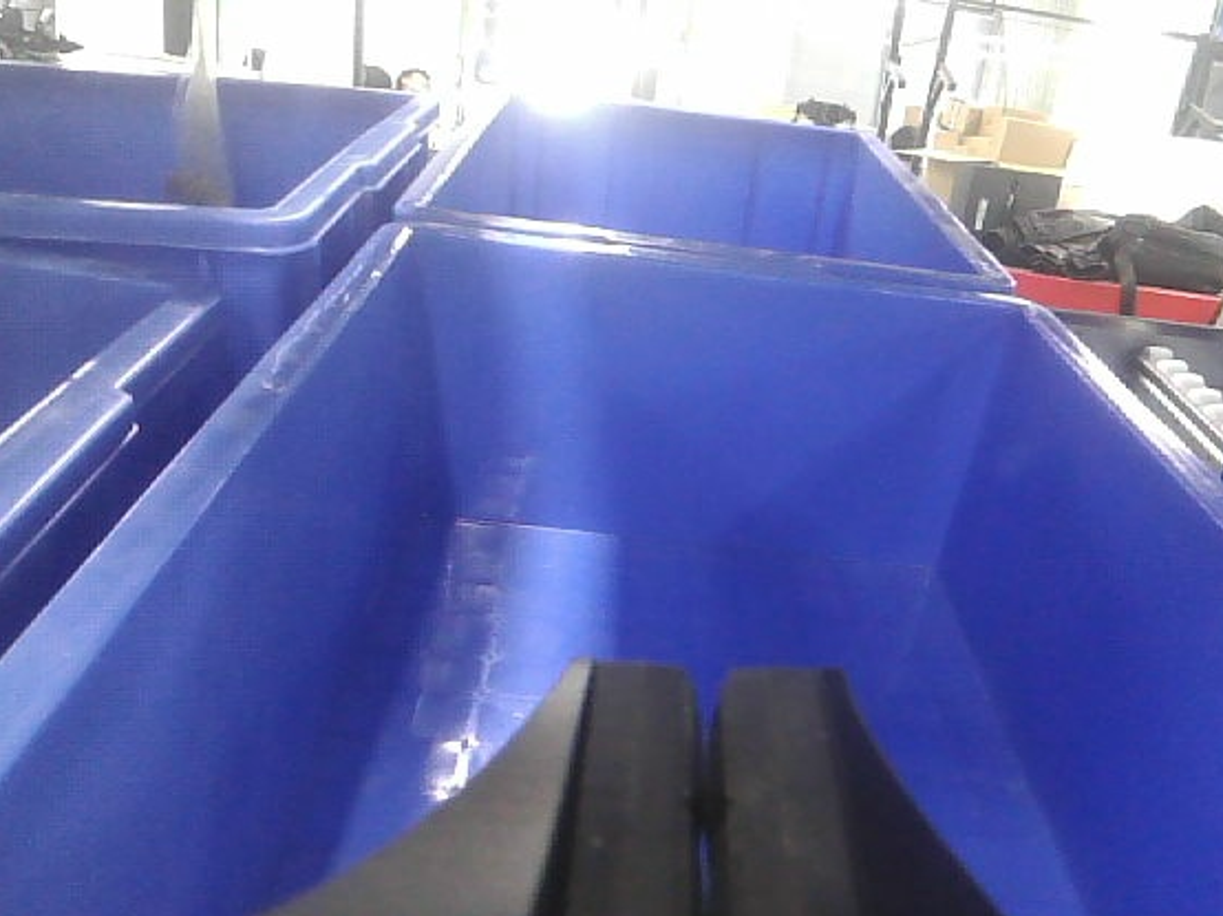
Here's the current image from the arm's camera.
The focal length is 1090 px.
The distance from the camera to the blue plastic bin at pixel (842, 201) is 93.5 cm.
